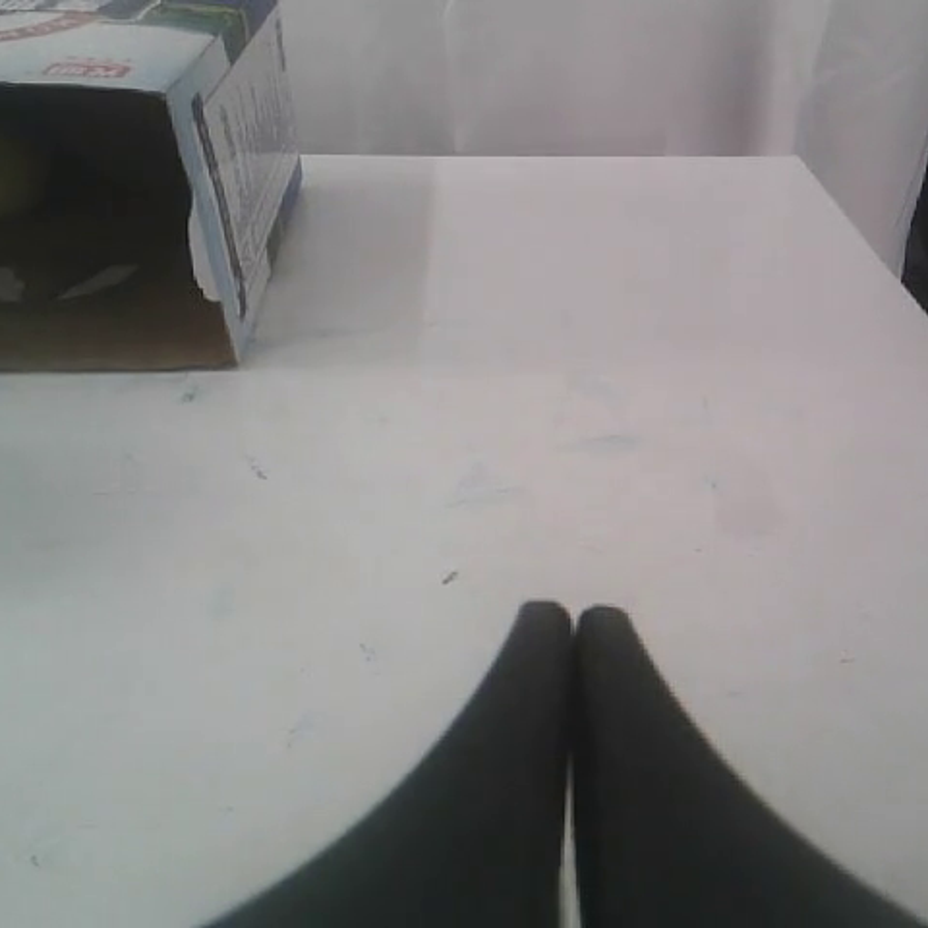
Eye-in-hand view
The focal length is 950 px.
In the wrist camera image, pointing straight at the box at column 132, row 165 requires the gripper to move up.
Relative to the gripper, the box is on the left.
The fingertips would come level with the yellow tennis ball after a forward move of 331 mm.
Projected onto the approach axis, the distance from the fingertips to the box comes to 325 mm.
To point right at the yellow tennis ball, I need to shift 243 mm to the left and 29 mm up.
